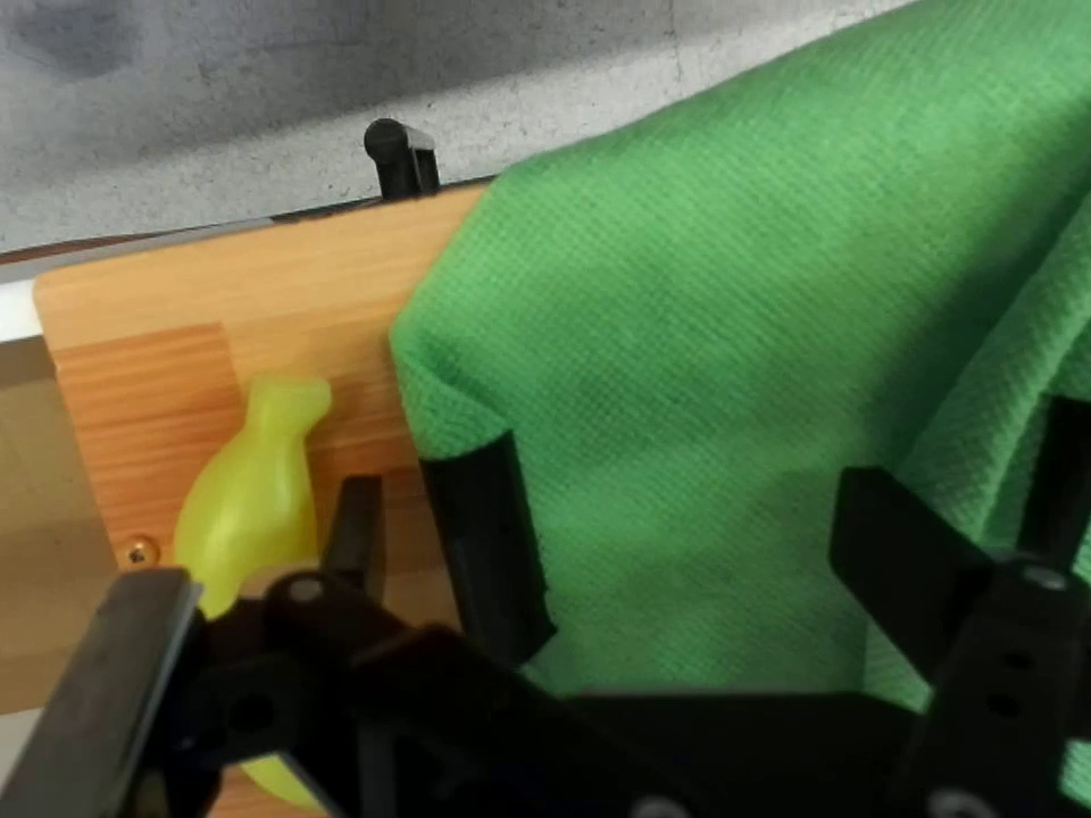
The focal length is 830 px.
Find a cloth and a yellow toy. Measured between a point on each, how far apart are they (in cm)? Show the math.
Cloth: at (711, 317), depth ≈ 16.3 cm
Yellow toy: at (258, 490), depth ≈ 15.9 cm
Offset across the image ≈ 9.4 cm
Depth offset = 16.3 - 15.9 = 0.4 cm
Distance = √(offset across the image² + depth offset²) = √(9.4² + 0.4²) = 9.4 cm
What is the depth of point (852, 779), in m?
0.083
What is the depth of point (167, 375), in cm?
17.6
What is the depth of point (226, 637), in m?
0.112
